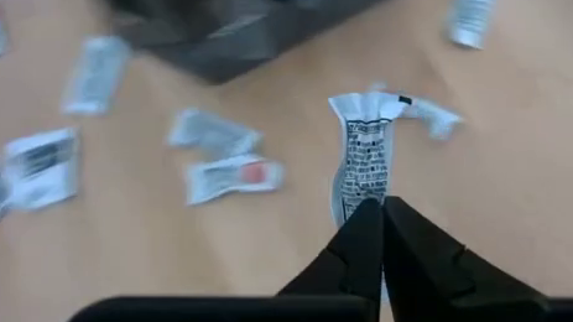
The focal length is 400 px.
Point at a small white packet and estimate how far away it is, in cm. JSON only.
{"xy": [105, 56], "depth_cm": 31.0}
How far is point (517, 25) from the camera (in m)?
0.264
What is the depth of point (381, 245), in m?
0.077
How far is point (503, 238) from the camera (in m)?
0.238
